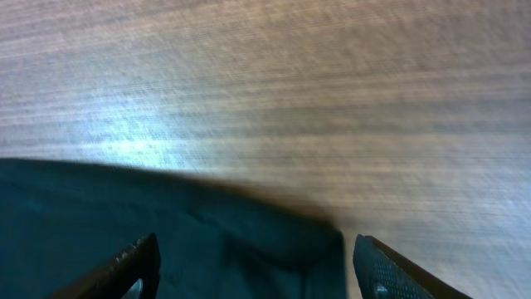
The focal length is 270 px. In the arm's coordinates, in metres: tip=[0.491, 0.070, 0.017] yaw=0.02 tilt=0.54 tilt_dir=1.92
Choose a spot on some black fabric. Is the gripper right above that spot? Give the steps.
Black fabric: at (244, 250)
Where the gripper would land: (273, 232)
Error right in the image ≈ -0.013 m
Error up in the image ≈ -0.009 m
Image right, in the arm's axes = (cos(yaw), sin(yaw)) = (cos(0.02), sin(0.02)) = (1.000, 0.020)
Image up, in the arm's axes = (-sin(yaw), cos(yaw)) = (-0.020, 1.000)
Move = error right × image right + error up × image up = -0.013 × (1.000, 0.020) + (-0.009) × (-0.020, 1.000) = (-0.013, -0.009) m
New position = tip + move = (0.491, 0.070) + (-0.013, -0.009) = (0.478, 0.061) m
Length of the move = √((-0.013)² + (-0.009)²) = 0.016 m
Lined up (within 0.02 m)? 0.016 < 0.02, so yes
